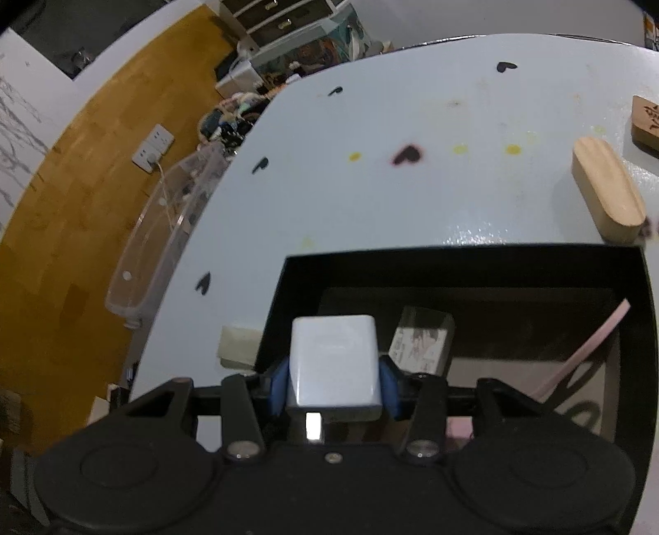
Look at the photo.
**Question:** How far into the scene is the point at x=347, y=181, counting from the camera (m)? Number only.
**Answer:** 0.292

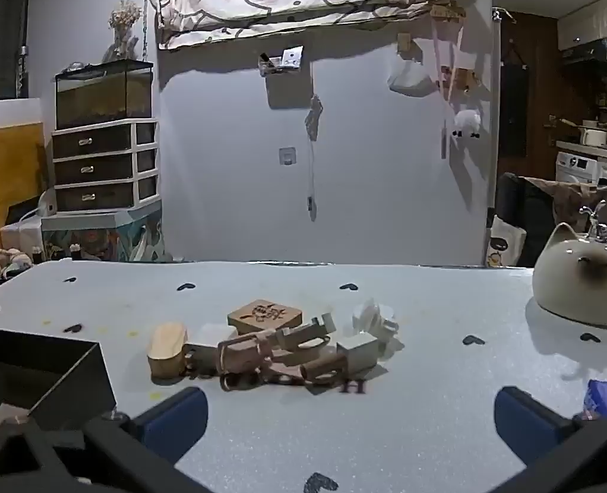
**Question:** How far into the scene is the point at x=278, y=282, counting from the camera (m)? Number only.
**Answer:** 0.690

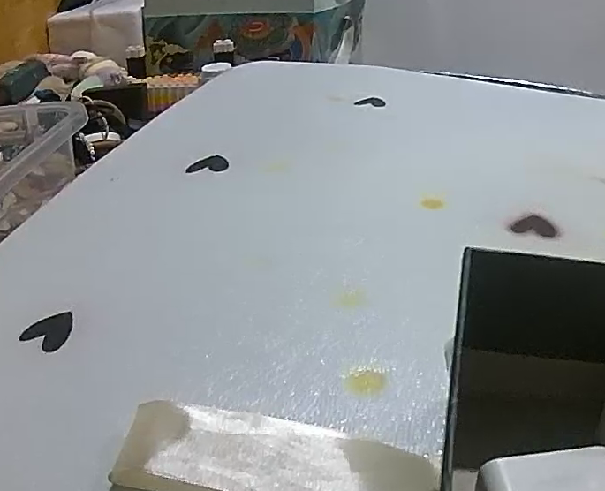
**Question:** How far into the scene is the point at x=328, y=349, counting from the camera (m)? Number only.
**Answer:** 0.280

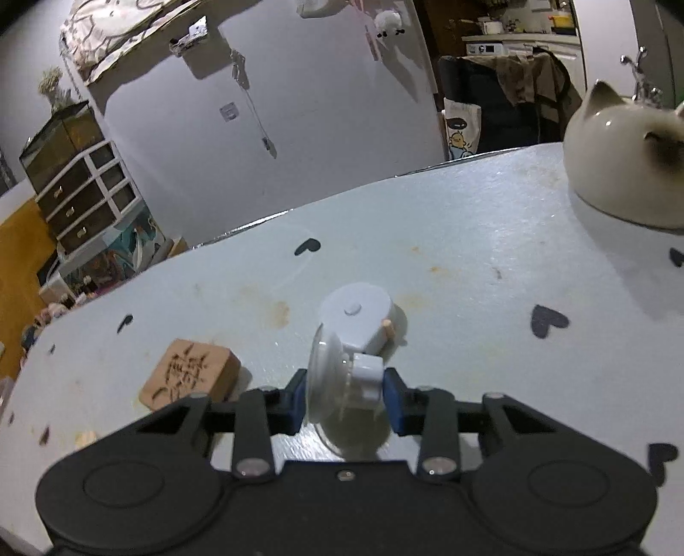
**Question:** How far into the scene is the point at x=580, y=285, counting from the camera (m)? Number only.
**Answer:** 0.177

